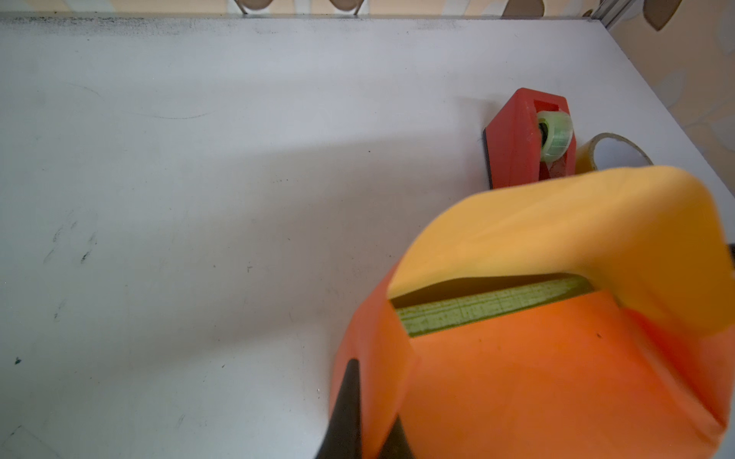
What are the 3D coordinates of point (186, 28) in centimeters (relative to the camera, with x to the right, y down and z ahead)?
(-22.3, -23.3, 31.5)

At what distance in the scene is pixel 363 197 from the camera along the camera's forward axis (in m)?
0.27

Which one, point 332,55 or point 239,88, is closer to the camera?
point 239,88

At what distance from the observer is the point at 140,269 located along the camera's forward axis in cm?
21.3

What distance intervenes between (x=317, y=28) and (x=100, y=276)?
362 millimetres

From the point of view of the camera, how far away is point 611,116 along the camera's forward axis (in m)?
0.40

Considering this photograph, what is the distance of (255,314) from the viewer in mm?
216

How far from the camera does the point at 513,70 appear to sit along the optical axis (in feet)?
1.29

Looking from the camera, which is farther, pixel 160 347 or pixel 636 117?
pixel 636 117

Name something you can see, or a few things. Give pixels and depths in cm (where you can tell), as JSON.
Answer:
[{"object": "yellow tape roll", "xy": [613, 153], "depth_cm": 29.2}, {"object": "red tape dispenser", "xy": [517, 138], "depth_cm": 26.8}, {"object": "gift box", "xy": [489, 308]}]

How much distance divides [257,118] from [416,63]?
231mm

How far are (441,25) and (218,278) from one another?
0.46 m

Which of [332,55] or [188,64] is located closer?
[188,64]

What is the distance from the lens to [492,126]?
1.015 ft

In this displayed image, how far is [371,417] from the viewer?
66 millimetres

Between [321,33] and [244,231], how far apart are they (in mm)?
285

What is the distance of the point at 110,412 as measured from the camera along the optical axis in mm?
179

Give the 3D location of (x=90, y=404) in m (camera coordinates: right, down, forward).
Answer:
(-0.193, 0.114, 0.178)
